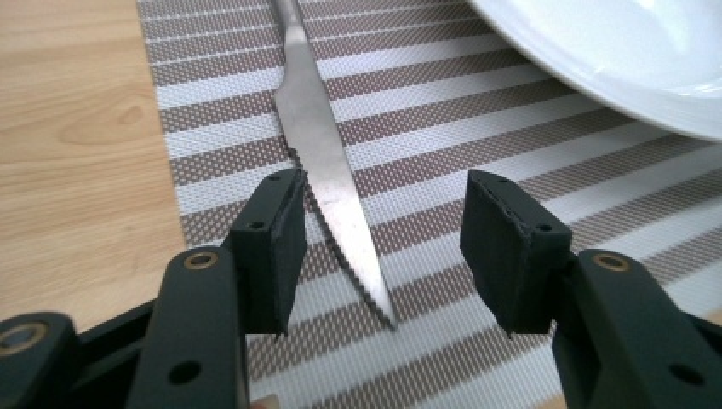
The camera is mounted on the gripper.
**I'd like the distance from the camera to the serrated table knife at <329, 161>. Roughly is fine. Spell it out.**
fourteen centimetres

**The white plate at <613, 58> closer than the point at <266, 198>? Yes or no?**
no

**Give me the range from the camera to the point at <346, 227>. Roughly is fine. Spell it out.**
thirteen centimetres

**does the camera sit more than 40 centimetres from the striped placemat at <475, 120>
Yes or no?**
no

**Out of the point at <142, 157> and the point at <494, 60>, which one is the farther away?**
the point at <494, 60>

